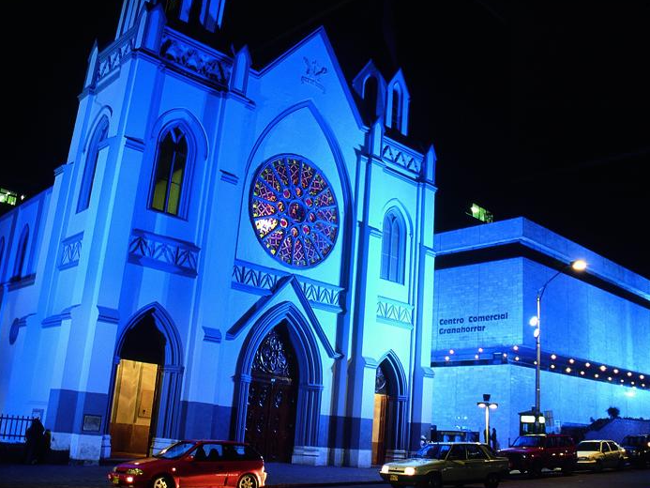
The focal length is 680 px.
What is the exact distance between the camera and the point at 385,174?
3275cm

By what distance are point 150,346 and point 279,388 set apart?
6178 mm

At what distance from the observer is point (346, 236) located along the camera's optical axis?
30843mm

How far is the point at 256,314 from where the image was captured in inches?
1045

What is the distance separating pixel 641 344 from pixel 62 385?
175 feet

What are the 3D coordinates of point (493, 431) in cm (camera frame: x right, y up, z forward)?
(859, -952, 3429)

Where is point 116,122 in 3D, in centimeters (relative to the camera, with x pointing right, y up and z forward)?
(-752, 439, 2457)

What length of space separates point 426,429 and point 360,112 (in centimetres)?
1551

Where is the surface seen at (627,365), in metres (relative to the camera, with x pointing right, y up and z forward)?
(25.87, -10.40, 57.41)

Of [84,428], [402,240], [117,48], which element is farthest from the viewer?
[402,240]

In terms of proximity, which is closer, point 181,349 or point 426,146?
point 181,349

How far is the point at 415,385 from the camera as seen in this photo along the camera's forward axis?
31685 millimetres

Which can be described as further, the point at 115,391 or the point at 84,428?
the point at 115,391

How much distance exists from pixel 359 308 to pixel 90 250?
12.0 meters

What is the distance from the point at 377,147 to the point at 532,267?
1979cm

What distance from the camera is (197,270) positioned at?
25.0 m

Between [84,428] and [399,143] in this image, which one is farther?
[399,143]

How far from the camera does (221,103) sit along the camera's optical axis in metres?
26.9

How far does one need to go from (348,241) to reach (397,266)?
338cm

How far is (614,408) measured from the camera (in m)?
52.2

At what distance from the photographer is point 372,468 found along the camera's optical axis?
28843 millimetres

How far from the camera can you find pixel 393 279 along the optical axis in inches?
1276

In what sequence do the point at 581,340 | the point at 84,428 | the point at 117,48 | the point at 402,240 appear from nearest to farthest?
the point at 84,428 → the point at 117,48 → the point at 402,240 → the point at 581,340
